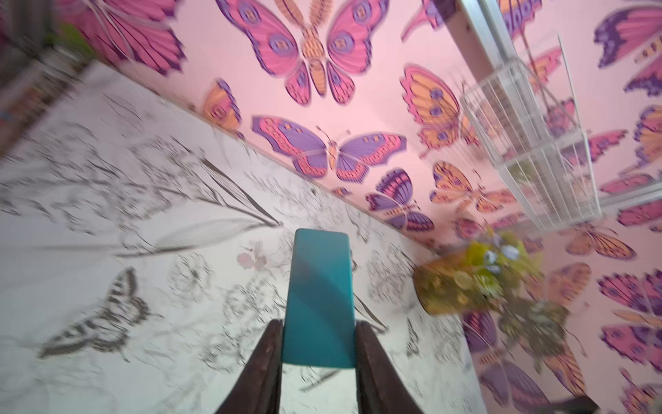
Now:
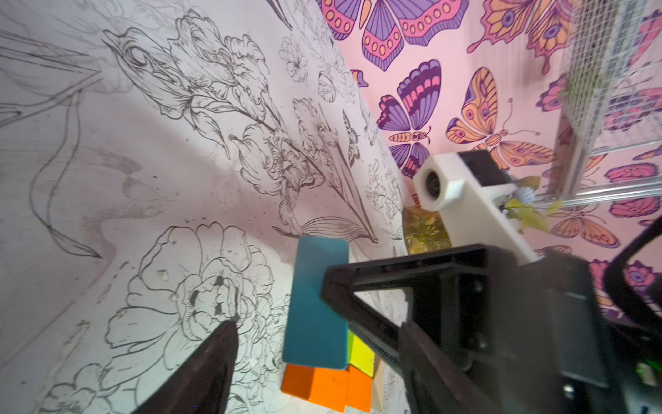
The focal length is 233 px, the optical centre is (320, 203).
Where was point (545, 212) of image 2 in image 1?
[534, 260]
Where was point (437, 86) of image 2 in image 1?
[407, 179]
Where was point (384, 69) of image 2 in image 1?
[360, 182]
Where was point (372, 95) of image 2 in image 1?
[358, 196]
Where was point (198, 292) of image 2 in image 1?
out of view
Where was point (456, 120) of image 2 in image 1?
[435, 191]
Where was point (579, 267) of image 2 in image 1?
moved
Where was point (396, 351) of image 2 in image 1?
moved
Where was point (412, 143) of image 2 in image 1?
[405, 213]
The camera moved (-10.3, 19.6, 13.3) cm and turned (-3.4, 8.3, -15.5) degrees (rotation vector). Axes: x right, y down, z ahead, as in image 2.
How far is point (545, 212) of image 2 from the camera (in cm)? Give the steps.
In image 1: (534, 260)
Lens distortion: small
Corrected for the turn = (534, 260) rotated by (3.4, -8.3, 15.5) degrees = (458, 285)
Parallax in x = 458 - 545 = -87 px
Pixels from centre = 458 - 320 = 138 px
Depth = (focal length * move right - pixels from centre * move ahead) / parallax = (233 * (-10.3) - 138 * 13.3) / (-87) = (-2399.9 - 1835.4) / (-87) = -4235.3 / (-87) = 48.7 cm
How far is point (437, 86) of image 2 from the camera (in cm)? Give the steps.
In image 1: (407, 179)
Lens distortion: small, but non-square pixels can throw off triangulation
Depth ~ 50.8 cm
